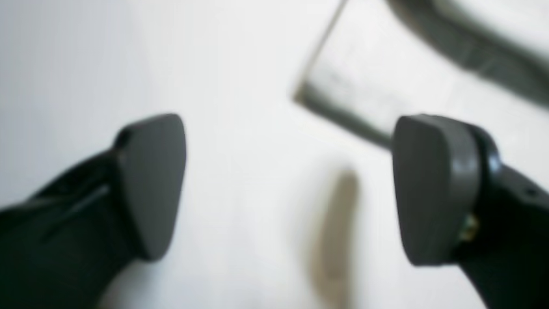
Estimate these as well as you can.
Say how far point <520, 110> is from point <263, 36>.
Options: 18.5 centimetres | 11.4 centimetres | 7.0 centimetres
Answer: 11.4 centimetres
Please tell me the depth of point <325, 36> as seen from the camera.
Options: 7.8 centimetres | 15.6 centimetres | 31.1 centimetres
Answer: 15.6 centimetres
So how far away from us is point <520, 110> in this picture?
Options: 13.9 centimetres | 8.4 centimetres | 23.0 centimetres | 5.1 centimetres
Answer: 13.9 centimetres
